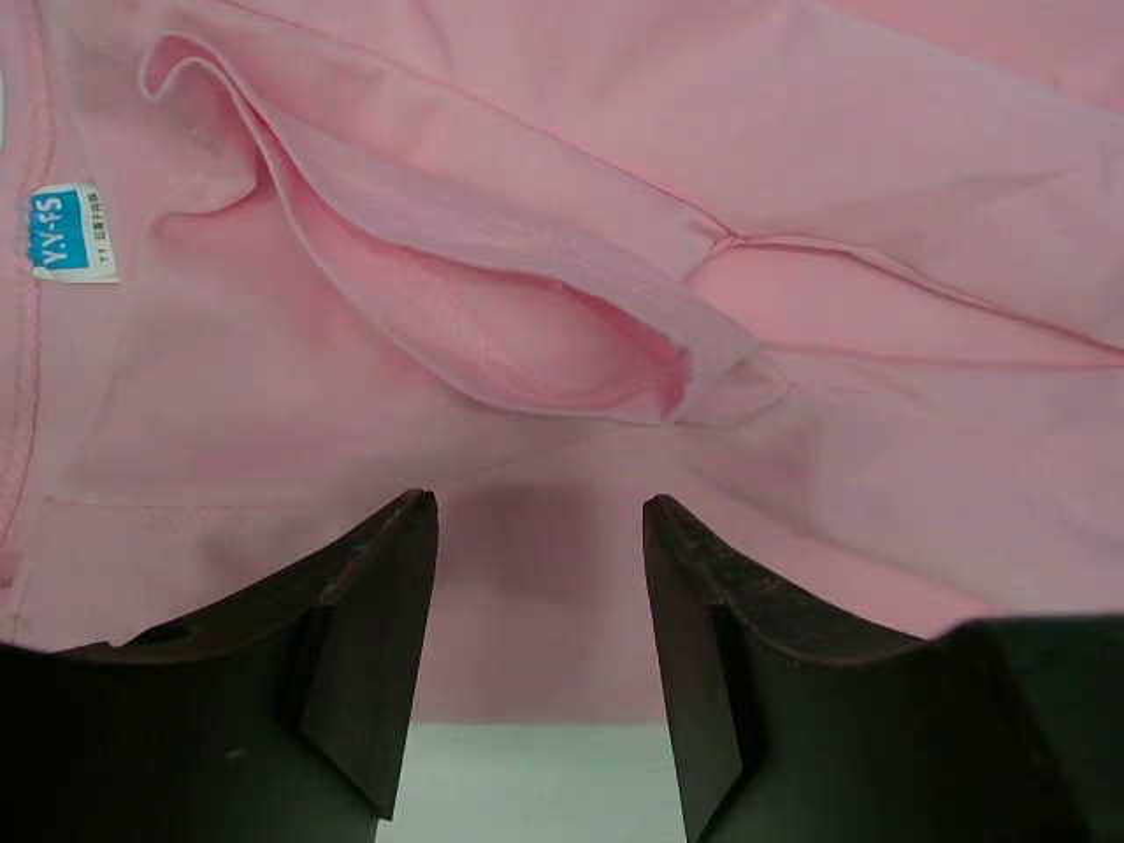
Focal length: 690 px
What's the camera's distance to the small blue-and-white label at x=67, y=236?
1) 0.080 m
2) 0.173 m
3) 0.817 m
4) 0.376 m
2)
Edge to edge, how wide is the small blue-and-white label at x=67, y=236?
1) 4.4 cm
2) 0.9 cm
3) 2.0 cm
3)
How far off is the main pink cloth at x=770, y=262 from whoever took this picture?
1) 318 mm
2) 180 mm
2)
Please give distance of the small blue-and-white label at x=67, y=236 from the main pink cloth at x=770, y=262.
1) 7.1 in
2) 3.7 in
1)
